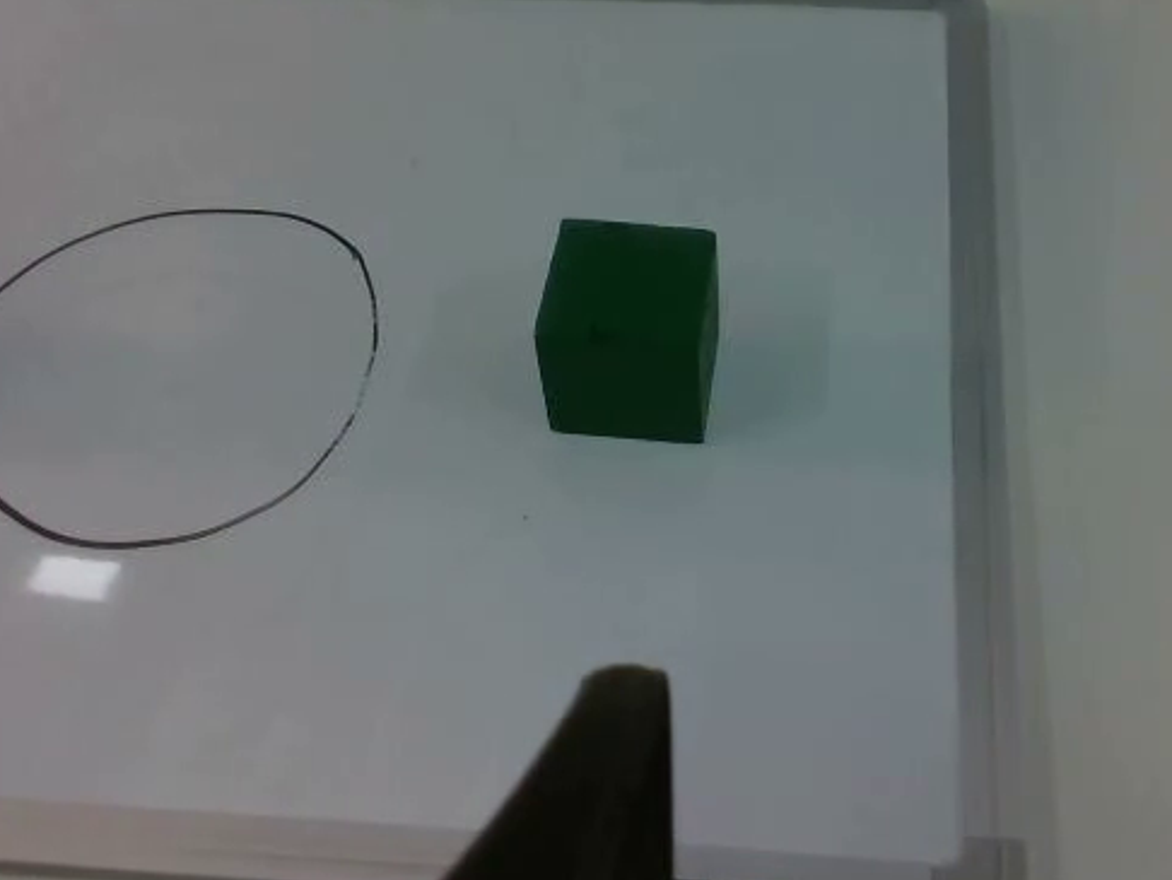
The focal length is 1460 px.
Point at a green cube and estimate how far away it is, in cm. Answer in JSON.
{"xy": [628, 331], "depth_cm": 43.0}
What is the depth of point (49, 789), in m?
0.401
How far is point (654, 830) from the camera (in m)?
0.101
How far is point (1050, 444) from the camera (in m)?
0.469
